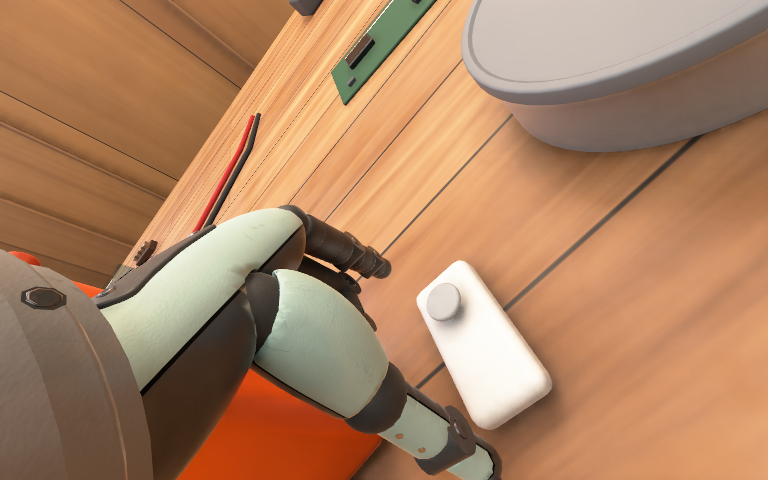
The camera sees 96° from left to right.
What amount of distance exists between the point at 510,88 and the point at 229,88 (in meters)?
1.528

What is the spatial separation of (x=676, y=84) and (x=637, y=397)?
0.376 ft

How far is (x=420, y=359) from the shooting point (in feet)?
0.647

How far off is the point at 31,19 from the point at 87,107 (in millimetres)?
280

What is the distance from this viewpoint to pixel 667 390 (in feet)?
0.396

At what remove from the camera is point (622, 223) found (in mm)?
154

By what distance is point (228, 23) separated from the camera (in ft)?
4.241

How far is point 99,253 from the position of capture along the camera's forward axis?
5.216 ft

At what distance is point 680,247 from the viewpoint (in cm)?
13.6

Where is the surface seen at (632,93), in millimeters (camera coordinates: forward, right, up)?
(134, 96, 56)

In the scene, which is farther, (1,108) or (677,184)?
(1,108)

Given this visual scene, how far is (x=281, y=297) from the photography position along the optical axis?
2.97 inches

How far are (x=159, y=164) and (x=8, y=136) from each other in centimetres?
46.7

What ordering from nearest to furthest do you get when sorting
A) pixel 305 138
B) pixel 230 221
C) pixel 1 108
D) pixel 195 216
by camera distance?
pixel 230 221, pixel 305 138, pixel 195 216, pixel 1 108

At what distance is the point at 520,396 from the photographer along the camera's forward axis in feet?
0.456

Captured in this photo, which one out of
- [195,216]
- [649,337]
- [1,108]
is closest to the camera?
[649,337]

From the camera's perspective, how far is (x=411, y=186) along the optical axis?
0.273 meters

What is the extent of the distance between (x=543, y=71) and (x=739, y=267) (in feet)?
0.341

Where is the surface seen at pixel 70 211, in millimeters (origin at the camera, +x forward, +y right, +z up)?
(1474, -1328, 121)

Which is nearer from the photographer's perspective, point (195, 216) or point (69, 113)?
point (195, 216)

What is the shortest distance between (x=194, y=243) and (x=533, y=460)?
148 millimetres

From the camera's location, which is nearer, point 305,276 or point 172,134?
point 305,276

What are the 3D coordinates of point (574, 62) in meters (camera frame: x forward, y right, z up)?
(0.142, 0.078, 0.073)
